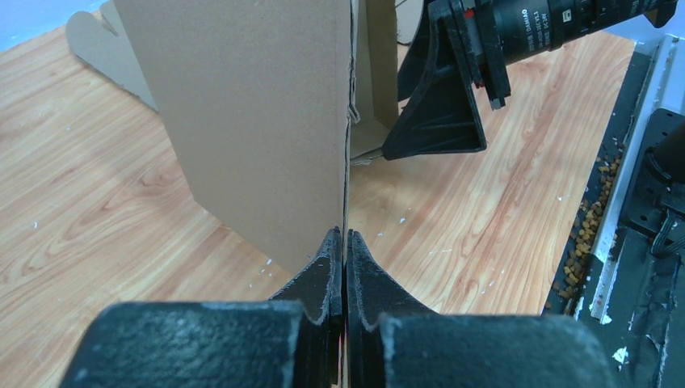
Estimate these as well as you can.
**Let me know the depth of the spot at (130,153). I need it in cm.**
36.6 cm.

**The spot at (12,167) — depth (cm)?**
35.0 cm.

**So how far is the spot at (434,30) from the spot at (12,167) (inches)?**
16.7 in.

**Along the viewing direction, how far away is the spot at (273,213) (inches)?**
8.5 in.

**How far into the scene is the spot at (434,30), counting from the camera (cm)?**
19.4 cm.

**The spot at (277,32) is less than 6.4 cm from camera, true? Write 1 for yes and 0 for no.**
0

